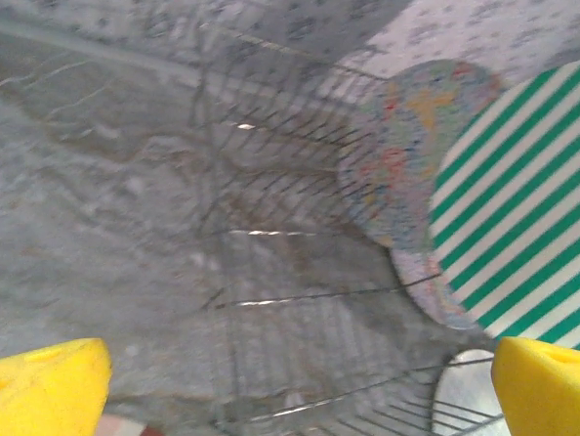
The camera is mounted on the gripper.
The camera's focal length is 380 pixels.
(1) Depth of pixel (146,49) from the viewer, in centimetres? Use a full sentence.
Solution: Looking through the camera, pixel (146,49) is about 50.0 cm away.
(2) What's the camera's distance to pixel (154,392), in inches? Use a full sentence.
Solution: Measured from the camera, pixel (154,392) is 13.8 in away.
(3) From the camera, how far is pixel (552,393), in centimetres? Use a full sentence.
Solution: In this image, the depth of pixel (552,393) is roughly 7.2 cm.
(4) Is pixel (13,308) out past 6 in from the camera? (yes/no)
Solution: yes
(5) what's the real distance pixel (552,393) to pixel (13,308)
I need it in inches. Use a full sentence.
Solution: Measured point to point, pixel (552,393) and pixel (13,308) are 14.9 in apart.
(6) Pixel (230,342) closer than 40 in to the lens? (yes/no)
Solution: yes
